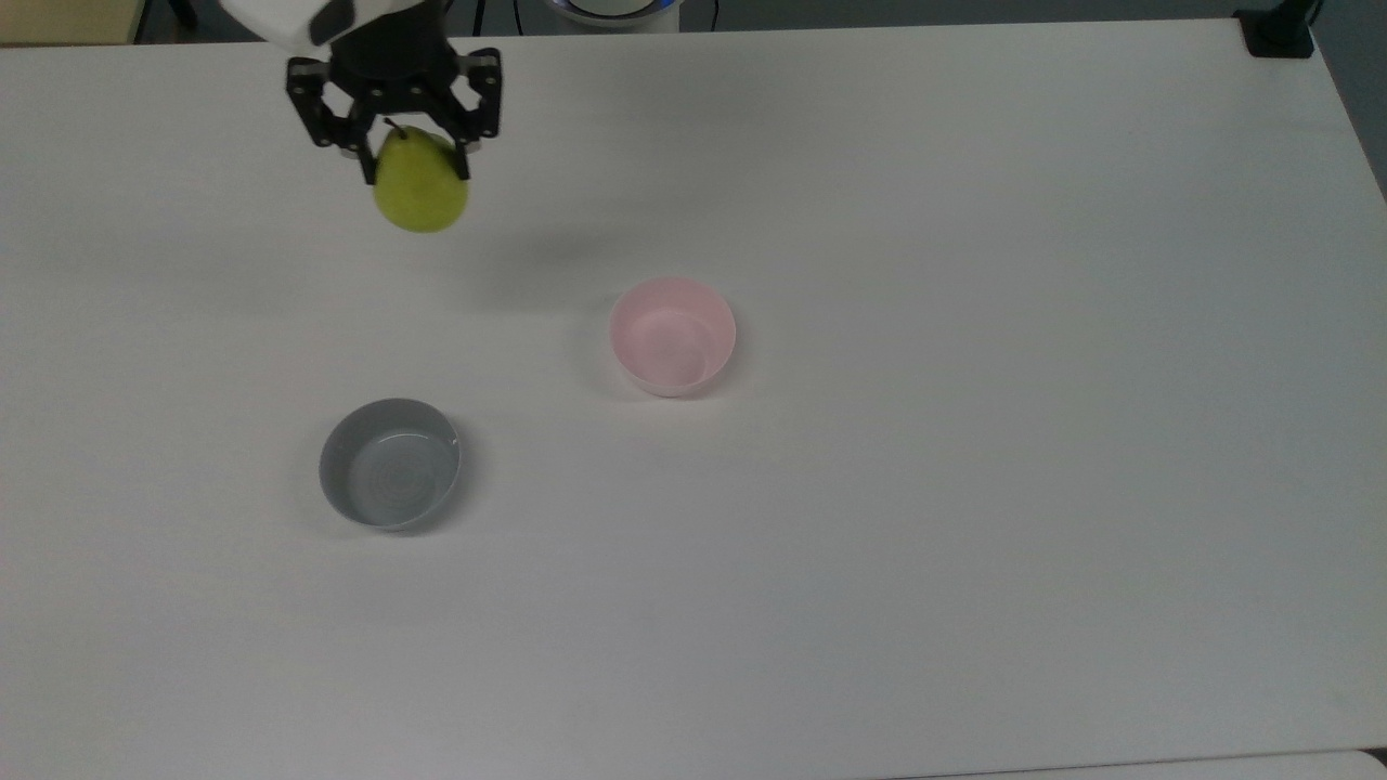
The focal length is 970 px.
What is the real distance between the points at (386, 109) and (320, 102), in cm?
4.4
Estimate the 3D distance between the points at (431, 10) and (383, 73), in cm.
4.9
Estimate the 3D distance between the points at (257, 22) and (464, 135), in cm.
18.5
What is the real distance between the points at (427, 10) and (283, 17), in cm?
9.6
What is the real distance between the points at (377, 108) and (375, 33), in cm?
8.3
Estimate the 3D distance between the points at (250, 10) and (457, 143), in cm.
19.5
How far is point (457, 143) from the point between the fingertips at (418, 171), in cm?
4.9
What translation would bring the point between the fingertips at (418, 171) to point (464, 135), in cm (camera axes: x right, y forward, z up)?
4.4, -4.0, 1.6
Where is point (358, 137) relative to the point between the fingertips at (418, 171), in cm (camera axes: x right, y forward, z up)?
-2.7, -5.5, 1.2
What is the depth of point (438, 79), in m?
0.645
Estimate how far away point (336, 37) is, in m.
0.585
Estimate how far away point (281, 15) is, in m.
0.515
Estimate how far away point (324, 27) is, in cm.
53.1
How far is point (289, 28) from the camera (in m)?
0.514
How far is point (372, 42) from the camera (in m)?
0.581
